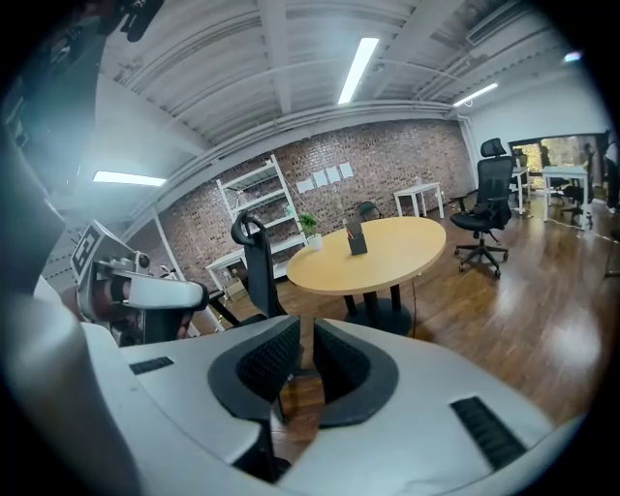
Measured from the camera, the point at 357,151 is 2.5 m away.
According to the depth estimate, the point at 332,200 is 2.7 m from the camera.
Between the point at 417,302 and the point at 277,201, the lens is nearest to the point at 417,302.
